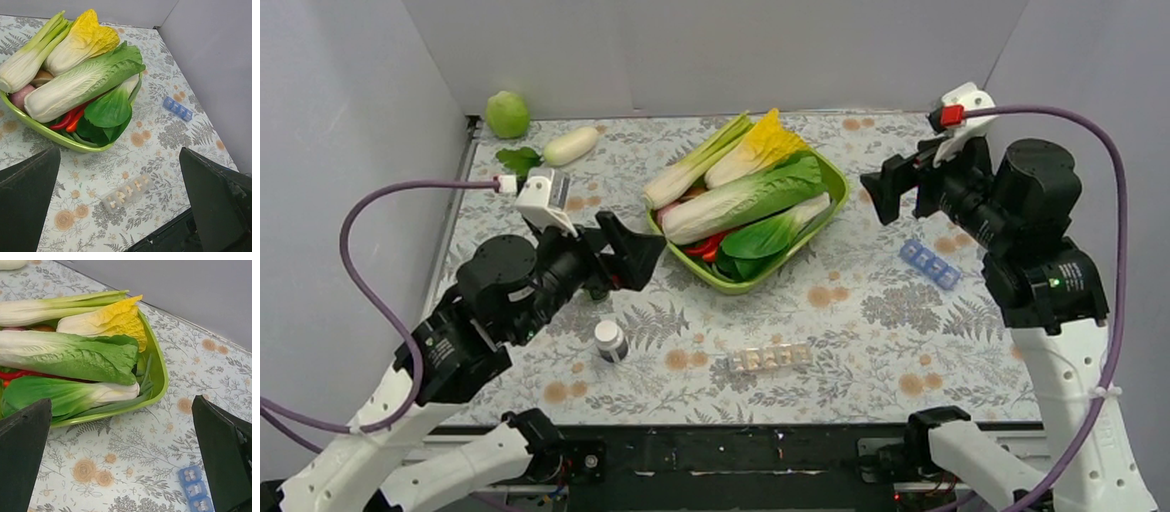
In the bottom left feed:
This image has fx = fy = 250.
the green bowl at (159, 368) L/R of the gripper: right
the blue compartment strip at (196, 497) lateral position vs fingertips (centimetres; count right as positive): 13.6
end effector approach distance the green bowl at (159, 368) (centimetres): 26.7
